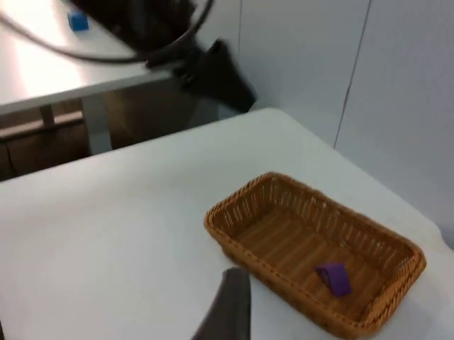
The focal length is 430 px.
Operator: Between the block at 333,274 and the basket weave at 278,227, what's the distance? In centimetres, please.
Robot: 14.5 centimetres
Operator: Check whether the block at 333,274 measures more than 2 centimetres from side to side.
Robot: yes
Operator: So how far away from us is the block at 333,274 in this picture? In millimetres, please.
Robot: 641 millimetres
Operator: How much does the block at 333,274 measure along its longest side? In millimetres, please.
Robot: 50 millimetres
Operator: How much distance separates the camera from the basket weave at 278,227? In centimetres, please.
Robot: 75.6 centimetres
